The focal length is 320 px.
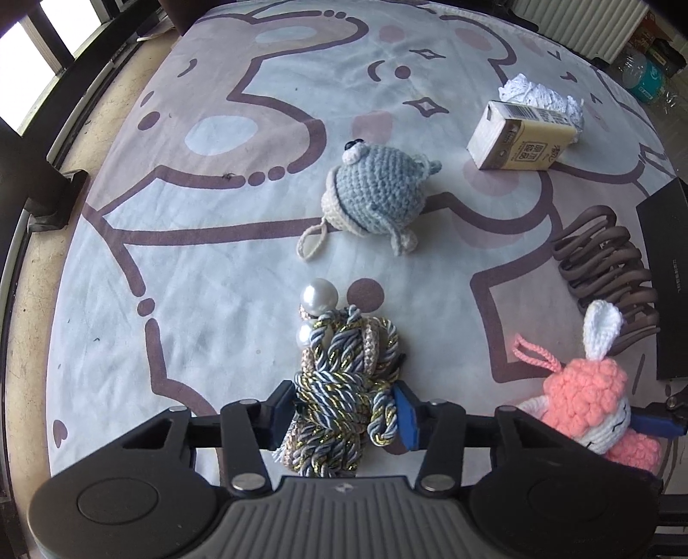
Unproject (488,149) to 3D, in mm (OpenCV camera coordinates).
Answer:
(101, -114, 184)

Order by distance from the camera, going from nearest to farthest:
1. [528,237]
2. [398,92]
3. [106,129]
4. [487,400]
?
[487,400] < [528,237] < [398,92] < [106,129]

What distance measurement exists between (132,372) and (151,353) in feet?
0.069

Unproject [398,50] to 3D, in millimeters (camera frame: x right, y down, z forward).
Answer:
(56, -265, 237)

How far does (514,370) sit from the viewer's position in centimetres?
17.7

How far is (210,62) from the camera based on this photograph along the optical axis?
9.37 inches

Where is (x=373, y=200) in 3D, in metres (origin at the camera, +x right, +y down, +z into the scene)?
(0.015, -0.056, 0.151)

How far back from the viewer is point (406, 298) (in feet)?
0.608

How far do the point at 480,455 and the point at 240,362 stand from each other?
15.2cm

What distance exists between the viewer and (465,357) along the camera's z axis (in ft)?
0.586

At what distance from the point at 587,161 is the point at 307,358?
0.312m

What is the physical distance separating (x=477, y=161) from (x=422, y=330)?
0.442 feet

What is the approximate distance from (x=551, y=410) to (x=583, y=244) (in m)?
0.111

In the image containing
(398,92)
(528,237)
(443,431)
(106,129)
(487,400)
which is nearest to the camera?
(443,431)

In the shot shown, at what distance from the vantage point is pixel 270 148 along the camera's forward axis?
8.14 inches

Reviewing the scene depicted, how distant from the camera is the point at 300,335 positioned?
0.501 feet

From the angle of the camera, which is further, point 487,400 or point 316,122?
point 316,122

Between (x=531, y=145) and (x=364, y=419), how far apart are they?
21.2cm

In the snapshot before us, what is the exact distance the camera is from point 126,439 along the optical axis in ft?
0.225

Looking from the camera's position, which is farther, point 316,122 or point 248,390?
point 316,122

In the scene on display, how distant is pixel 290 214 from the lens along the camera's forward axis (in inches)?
7.70

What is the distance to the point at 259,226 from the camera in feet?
0.637

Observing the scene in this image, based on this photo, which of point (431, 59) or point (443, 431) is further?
point (431, 59)
